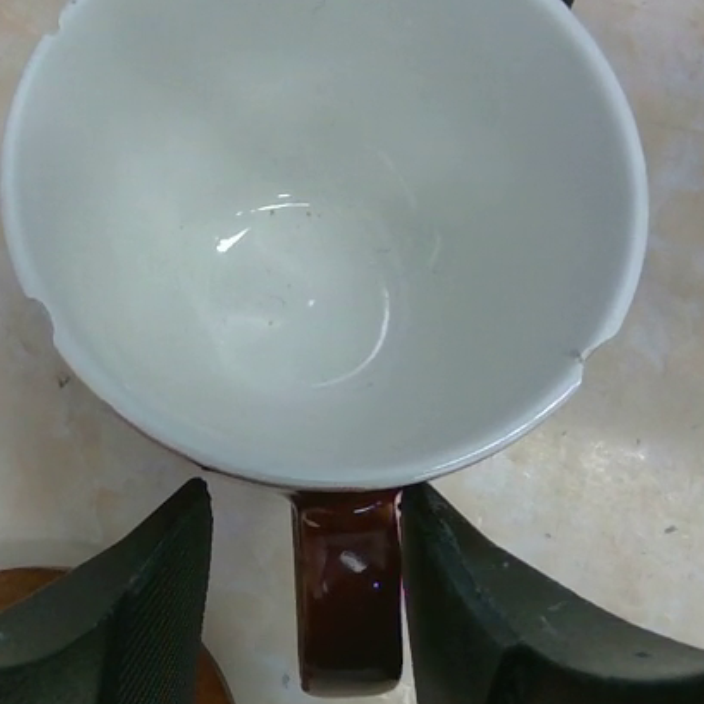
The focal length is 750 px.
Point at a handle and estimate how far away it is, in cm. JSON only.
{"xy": [345, 592], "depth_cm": 12.0}
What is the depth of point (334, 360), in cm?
16.3
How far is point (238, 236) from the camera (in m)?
0.167
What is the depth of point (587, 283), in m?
0.128
